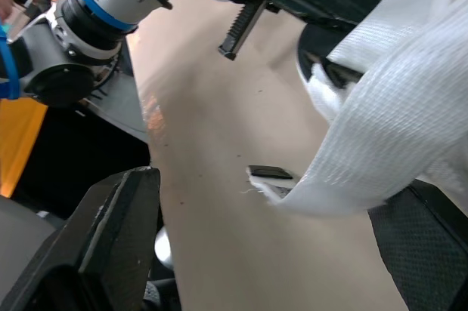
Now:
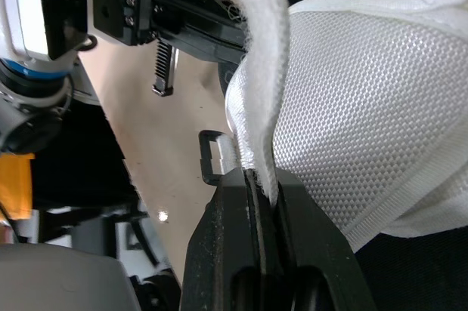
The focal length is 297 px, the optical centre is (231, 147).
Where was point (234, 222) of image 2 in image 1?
on the gripper
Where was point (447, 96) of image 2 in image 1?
out of view
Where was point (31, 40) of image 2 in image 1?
out of view
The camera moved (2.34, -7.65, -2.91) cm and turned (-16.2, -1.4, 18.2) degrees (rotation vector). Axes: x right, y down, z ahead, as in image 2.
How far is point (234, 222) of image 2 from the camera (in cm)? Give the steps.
Same point in image 1: it moves with the camera, so can't triangulate
Depth by eye ≈ 6.2 cm
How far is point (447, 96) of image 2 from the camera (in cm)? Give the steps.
Same point in image 1: out of view, so can't triangulate
Depth by eye ≈ 7.6 cm
